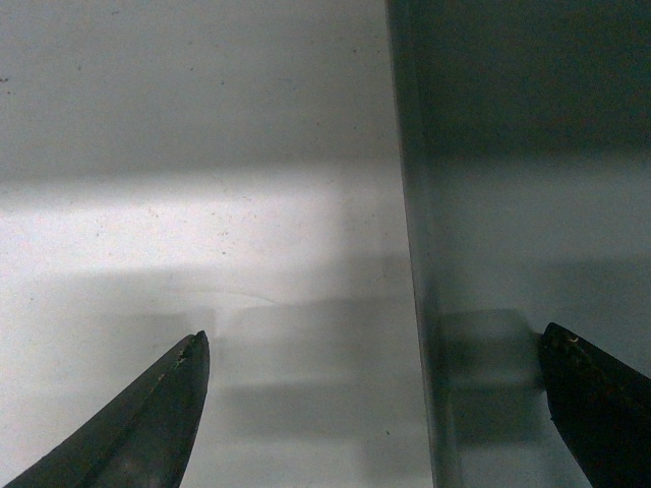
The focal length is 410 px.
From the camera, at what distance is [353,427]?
10.5cm

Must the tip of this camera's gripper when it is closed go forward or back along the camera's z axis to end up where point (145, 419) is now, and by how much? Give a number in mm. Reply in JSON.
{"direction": "back", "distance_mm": 28}

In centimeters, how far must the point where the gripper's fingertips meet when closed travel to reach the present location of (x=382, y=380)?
1.3

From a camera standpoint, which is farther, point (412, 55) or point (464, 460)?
point (412, 55)

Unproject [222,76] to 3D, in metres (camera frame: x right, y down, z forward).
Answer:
(-0.034, -0.053, 0.122)

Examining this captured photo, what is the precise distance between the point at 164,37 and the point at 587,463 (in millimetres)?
157

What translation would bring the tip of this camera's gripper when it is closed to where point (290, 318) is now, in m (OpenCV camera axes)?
(-0.021, -0.005, 0.007)

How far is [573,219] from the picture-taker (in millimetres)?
110

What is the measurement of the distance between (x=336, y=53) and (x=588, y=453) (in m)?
0.120

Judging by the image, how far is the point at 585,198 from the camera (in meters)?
0.111

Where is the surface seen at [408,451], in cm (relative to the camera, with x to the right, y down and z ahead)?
(1.8, 5.1, 10.4)

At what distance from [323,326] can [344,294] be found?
10 millimetres

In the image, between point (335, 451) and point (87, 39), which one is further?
point (87, 39)

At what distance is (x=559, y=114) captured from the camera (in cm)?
11.6

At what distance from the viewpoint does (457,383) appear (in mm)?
101

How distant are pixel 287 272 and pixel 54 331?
6.5 cm

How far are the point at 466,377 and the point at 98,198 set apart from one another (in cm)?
11.1

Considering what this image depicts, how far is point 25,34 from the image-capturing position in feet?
0.414

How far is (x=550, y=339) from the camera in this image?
3.73 inches

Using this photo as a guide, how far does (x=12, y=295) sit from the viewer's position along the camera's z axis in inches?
4.45

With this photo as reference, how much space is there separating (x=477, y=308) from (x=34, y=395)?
0.120m

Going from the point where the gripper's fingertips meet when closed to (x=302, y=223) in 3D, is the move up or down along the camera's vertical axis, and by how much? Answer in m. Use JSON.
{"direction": "up", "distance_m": 0.031}

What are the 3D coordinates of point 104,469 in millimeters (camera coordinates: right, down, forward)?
(-36, 33, 62)

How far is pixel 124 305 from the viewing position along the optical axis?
112 millimetres
